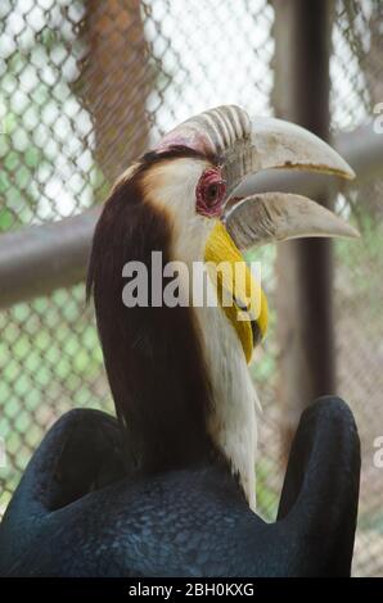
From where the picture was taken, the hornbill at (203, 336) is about 5.3 feet away.
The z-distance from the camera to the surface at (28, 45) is 5.9 feet.
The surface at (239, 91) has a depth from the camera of 6.3 feet.
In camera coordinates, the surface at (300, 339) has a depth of 6.3 feet.
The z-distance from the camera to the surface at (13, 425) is 6.1 feet.
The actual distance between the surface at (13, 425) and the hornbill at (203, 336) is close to 1.1 feet.
